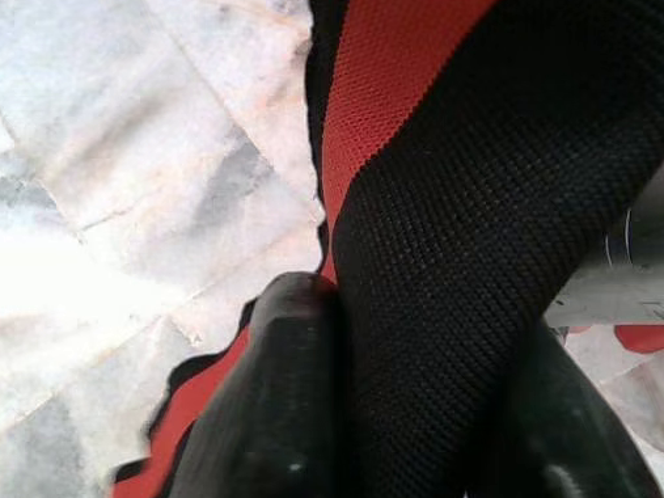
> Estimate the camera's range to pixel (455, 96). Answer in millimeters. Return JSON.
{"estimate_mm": 61}
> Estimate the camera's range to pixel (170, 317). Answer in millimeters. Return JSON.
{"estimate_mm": 829}
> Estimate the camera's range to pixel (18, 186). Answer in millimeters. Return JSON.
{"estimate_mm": 898}
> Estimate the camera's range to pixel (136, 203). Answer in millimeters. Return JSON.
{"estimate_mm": 900}
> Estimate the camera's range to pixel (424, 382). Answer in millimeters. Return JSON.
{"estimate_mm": 61}
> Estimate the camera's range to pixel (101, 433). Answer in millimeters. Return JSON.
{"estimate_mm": 757}
